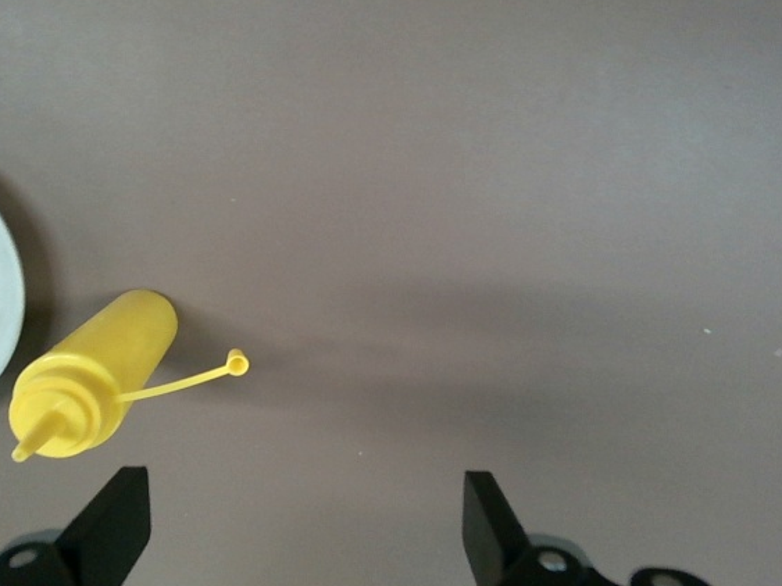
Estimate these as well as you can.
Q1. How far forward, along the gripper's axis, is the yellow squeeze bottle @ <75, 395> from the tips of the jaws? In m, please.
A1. 0.065 meters.

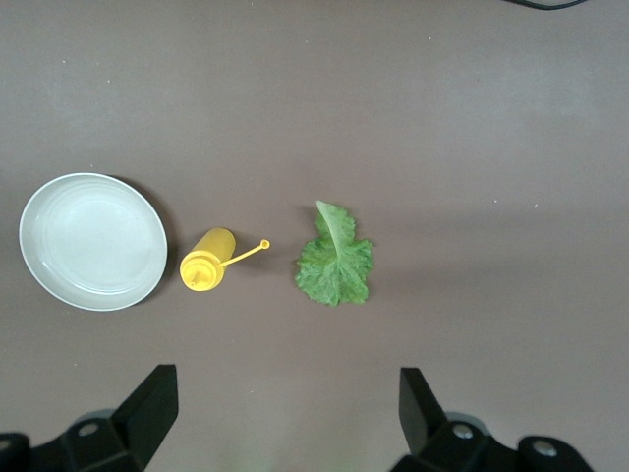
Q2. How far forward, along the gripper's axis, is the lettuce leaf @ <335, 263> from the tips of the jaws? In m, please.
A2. 0.389 meters.

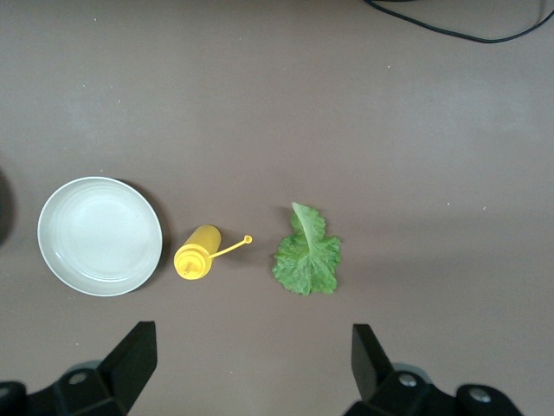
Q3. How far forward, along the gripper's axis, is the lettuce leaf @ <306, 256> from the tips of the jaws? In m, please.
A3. 0.385 meters.

